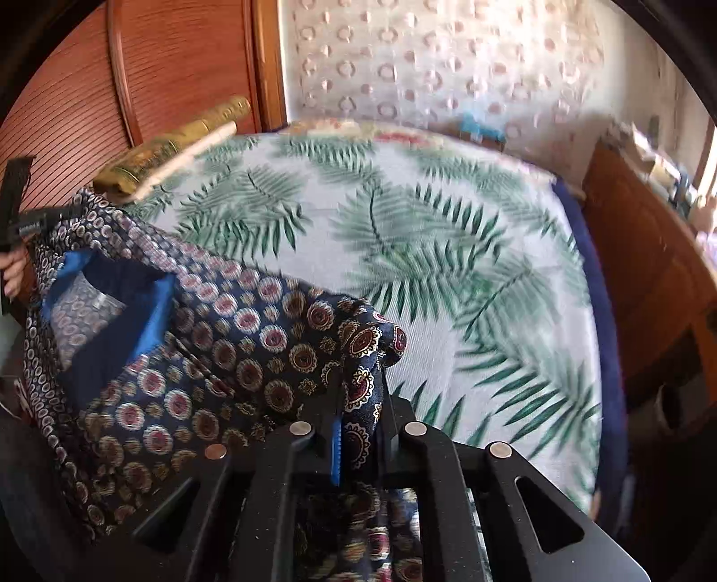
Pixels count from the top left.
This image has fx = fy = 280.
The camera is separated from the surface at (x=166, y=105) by 67.0 cm.
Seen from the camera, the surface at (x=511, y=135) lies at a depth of 148.2 cm.
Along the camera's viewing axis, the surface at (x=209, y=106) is 86.4 cm out.
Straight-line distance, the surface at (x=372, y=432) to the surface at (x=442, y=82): 221.0 cm.
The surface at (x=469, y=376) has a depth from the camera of 13.8 cm.
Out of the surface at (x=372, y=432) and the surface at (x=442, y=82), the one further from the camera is the surface at (x=442, y=82).
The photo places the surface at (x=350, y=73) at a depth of 158.8 cm.
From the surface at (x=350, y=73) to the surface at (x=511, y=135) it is 127.4 cm.
